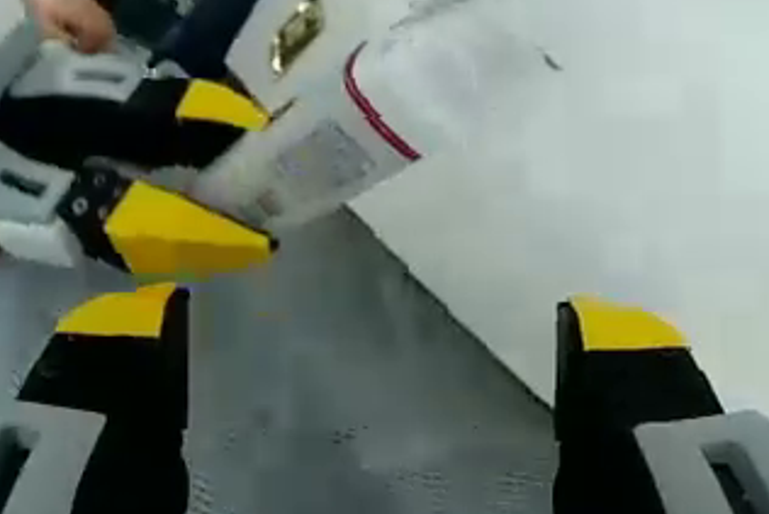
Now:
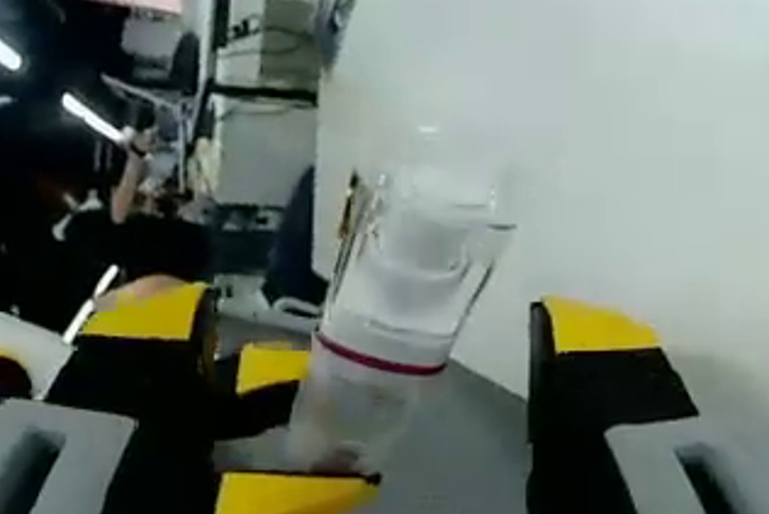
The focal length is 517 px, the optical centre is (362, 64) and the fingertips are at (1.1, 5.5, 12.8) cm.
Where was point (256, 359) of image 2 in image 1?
[206, 92]
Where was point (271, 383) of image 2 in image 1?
[212, 120]
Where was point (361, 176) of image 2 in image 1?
out of view
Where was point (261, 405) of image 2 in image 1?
[187, 141]
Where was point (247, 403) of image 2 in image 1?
[178, 131]
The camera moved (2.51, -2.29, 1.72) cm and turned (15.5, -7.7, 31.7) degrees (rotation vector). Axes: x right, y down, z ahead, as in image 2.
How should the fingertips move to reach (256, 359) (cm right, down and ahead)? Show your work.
Same point in image 1: (206, 92)
Lens distortion: too large to triangulate
Depth by eye ~ 14.7 cm
Right of the camera ~ -3.5 cm
Down from the camera ~ 9.7 cm
From the fingertips = (right, down, depth) - fingertips = (-3.5, 9.7, 14.7) - (1.1, 5.5, 12.8) = (-4.6, 4.2, 1.9) cm
Would closing now pinch that exact spot? no
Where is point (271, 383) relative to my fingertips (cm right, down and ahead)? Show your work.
Same point in image 1: (212, 120)
Lens distortion: too large to triangulate
Depth by eye ~ 13.9 cm
Right of the camera ~ -2.9 cm
Down from the camera ~ 10.1 cm
From the fingertips = (right, down, depth) - fingertips = (-2.9, 10.1, 13.9) - (1.1, 5.5, 12.8) = (-4.0, 4.6, 1.1) cm
Would closing now pinch that exact spot? no
